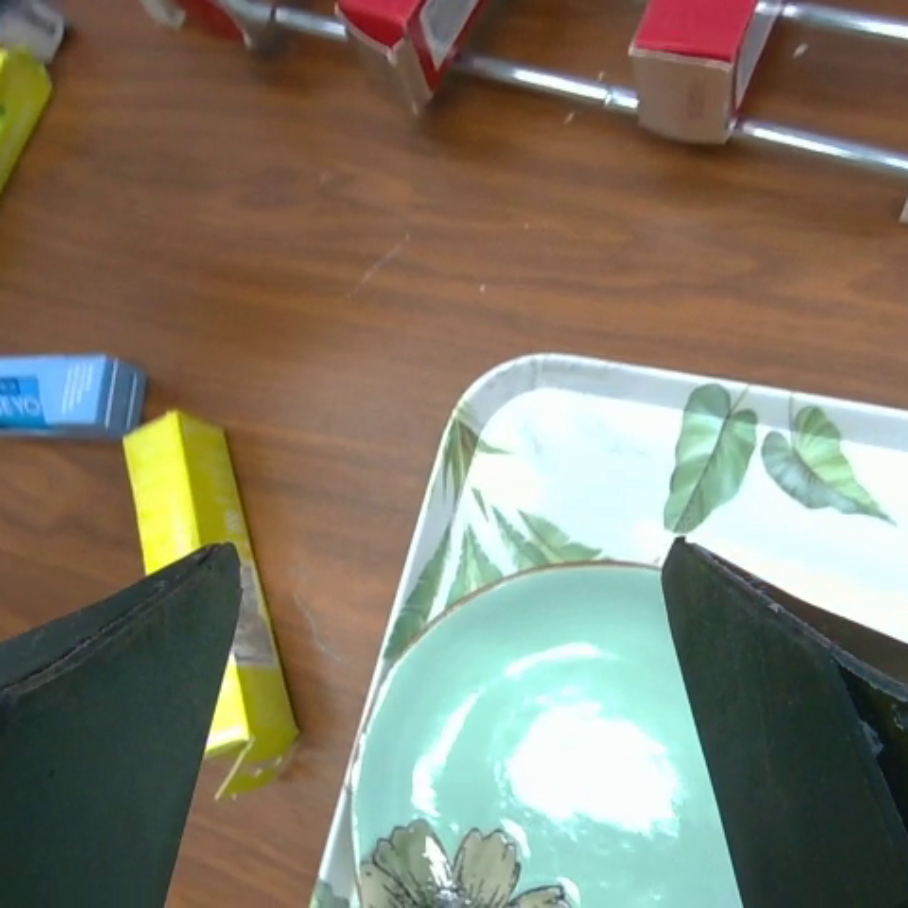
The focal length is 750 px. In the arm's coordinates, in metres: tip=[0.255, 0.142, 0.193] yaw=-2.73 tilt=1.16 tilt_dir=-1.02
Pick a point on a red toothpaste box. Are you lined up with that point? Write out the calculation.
Red toothpaste box: at (695, 52)
Spot straight below the gripper: (572, 608)
Error right in the picture ≈ 0.063 m
Error up in the picture ≈ 0.197 m
Picture right, in the arm's axes = (cos(yaw), sin(yaw)) = (cos(-2.73), sin(-2.73)) = (-0.916, -0.400)
Picture up, in the arm's axes = (-sin(yaw), cos(yaw)) = (0.400, -0.916)
Move = error right × picture right + error up × picture up = 0.063 × (-0.916, -0.400) + 0.197 × (0.400, -0.916) = (0.021, -0.206) m
New position = tip + move = (0.255, 0.142) + (0.021, -0.206) = (0.276, -0.064) m
Length of the move = √(0.021² + (-0.206)²) = 0.207 m
Lined up (within 0.02 m)? 0.207 ≥ 0.02, so no
